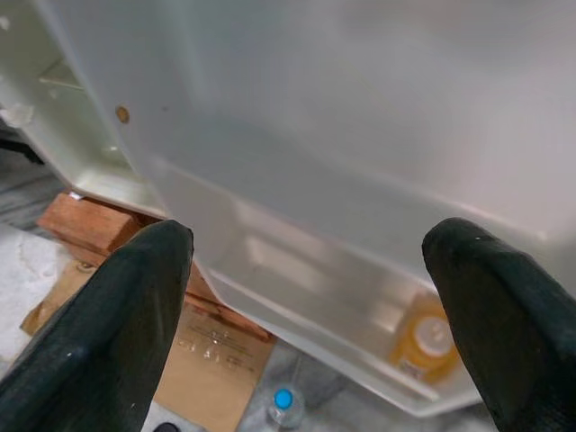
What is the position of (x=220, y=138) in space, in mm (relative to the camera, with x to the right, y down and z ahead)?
(-57, -65, 318)

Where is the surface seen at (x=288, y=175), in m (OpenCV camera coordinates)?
(0.003, -0.030, 0.290)

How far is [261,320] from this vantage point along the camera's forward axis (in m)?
0.571

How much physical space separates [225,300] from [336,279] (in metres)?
0.190

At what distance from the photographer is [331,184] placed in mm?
281

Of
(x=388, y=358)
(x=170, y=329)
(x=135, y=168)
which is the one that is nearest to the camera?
(x=170, y=329)

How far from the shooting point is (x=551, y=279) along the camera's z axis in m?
0.066

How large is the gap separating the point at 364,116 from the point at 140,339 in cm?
21.4

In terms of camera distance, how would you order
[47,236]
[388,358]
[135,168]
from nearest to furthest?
[135,168]
[388,358]
[47,236]

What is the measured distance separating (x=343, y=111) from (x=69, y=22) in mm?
181

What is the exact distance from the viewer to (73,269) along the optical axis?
0.984 meters

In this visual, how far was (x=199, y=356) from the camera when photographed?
0.851 meters

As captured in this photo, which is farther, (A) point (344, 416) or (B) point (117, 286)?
(A) point (344, 416)

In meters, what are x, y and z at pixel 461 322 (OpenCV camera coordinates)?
(0.042, 0.026, 0.085)

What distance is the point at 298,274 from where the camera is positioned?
0.550m

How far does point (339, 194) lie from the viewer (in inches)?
10.84

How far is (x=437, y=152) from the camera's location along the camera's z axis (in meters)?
0.235

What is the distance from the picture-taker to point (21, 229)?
107.3cm

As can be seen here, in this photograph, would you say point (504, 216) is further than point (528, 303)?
Yes

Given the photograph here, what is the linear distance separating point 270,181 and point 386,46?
0.131 metres

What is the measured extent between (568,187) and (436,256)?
16.7 cm

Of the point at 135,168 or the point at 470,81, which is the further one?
the point at 135,168

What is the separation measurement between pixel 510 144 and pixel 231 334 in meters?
0.787
